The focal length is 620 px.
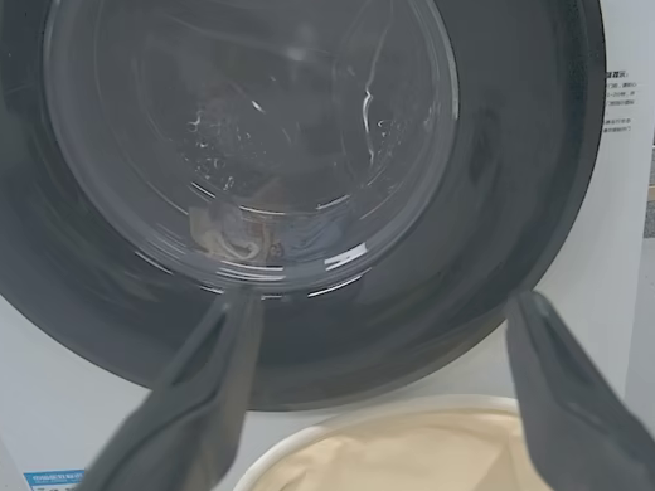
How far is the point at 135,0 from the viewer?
452mm

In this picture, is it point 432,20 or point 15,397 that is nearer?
point 432,20

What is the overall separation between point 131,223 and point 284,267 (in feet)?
0.43

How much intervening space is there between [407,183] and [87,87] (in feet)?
0.83

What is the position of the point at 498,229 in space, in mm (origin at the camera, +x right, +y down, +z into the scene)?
(126, -11, 449)

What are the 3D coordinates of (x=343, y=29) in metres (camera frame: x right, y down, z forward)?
(0.011, -0.155, 0.443)

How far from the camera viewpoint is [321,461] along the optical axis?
1.815ft

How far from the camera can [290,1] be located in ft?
1.44

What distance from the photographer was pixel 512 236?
0.45 m

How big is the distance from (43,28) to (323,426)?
1.260ft

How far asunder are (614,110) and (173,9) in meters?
0.33

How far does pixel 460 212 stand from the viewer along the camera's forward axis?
1.503ft

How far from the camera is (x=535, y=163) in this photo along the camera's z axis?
0.42 m

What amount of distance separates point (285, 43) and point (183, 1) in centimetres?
7.6

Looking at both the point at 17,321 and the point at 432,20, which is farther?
the point at 17,321

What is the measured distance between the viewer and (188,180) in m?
0.52

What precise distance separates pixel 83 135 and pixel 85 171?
29 mm

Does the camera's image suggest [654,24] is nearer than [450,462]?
Yes

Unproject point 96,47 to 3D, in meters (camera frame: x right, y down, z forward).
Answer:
(-0.168, -0.145, 0.470)

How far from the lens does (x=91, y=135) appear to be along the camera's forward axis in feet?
1.65

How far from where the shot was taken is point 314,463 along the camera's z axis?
551 millimetres
